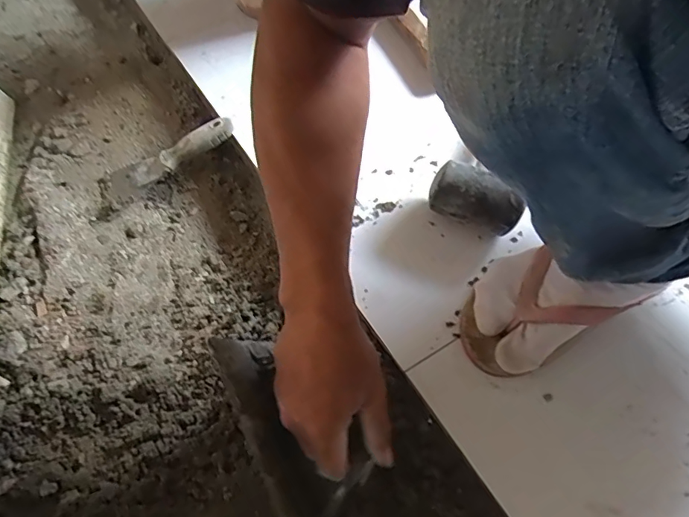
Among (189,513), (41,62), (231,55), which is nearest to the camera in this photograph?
(189,513)

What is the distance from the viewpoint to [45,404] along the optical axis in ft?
1.55

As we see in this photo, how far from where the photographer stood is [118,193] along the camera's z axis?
0.61 metres

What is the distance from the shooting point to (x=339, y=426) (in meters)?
0.32

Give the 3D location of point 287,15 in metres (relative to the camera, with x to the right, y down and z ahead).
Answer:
(-0.036, -0.151, 0.292)

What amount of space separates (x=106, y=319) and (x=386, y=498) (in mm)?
360

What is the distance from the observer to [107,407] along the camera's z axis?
471 millimetres

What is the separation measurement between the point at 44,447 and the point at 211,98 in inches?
18.20

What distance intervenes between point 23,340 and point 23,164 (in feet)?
0.94

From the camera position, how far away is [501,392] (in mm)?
450

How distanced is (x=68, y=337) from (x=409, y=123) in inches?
19.30

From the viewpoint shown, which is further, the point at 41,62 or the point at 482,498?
the point at 41,62

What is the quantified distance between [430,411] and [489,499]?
0.08 m

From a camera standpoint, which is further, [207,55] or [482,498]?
[207,55]

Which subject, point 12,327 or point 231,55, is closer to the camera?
point 12,327

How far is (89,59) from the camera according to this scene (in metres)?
0.79

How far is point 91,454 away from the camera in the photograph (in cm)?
45.1

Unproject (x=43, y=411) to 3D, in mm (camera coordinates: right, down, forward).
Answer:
(-310, 158, 469)

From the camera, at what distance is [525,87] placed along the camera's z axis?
7.80 inches

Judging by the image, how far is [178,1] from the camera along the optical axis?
2.510ft

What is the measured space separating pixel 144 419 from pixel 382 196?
353mm

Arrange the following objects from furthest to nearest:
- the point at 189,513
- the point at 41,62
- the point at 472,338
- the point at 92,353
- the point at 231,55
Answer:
the point at 41,62
the point at 231,55
the point at 92,353
the point at 472,338
the point at 189,513

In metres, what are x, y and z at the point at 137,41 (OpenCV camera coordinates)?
(-0.354, -0.372, 0.789)
